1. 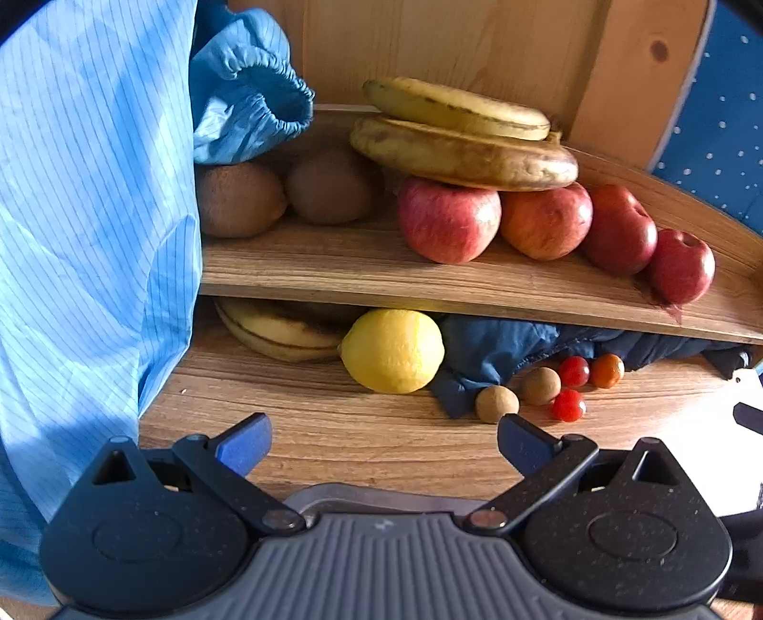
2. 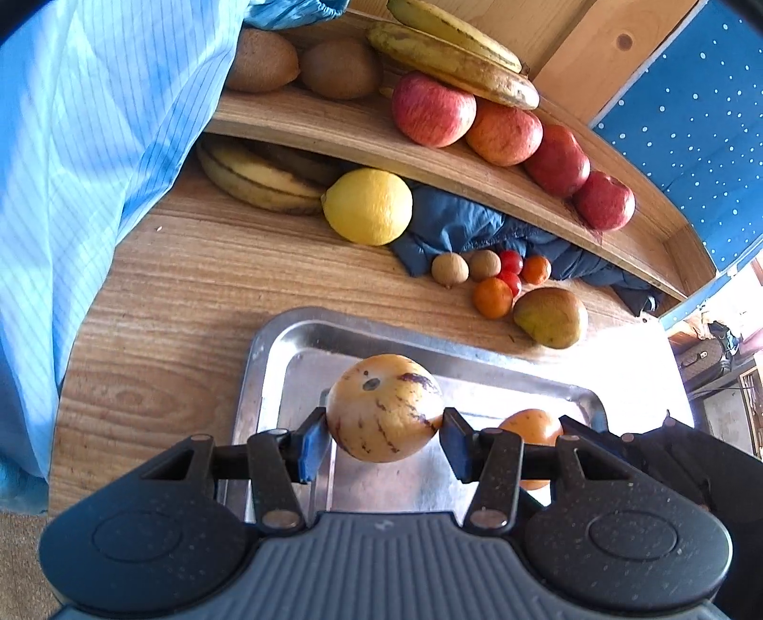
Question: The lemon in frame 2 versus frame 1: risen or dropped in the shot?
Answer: Risen

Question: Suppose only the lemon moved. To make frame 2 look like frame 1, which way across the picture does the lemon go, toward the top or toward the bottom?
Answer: Toward the bottom

